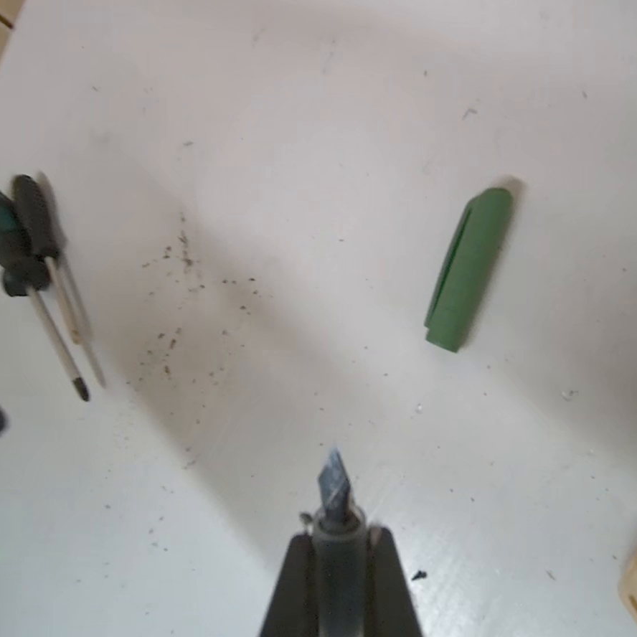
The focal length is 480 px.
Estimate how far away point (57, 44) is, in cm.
38.4
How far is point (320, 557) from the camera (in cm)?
9.0
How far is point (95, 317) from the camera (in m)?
0.30
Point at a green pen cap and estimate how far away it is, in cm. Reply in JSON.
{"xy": [480, 234], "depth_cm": 17.6}
